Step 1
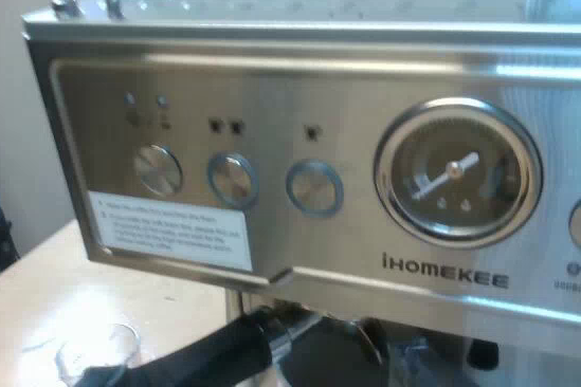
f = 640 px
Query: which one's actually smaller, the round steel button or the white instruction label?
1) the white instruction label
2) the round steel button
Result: 2
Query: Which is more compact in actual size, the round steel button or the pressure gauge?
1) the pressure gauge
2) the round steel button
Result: 2
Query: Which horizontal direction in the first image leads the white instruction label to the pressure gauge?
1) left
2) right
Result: 2
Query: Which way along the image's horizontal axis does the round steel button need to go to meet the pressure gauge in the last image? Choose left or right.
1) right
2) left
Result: 1
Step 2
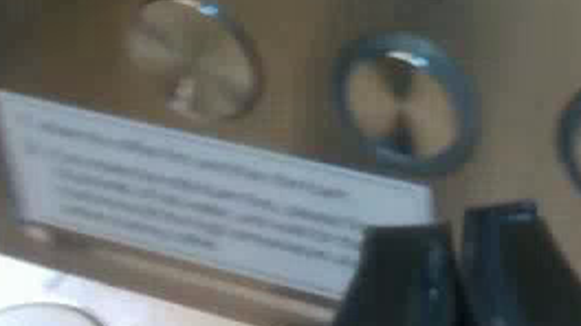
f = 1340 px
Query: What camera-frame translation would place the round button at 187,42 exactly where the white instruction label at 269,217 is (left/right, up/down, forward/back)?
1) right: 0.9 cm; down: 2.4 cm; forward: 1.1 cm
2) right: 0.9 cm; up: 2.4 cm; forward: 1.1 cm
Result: 1
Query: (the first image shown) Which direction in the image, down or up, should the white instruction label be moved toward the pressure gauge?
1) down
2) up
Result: 2
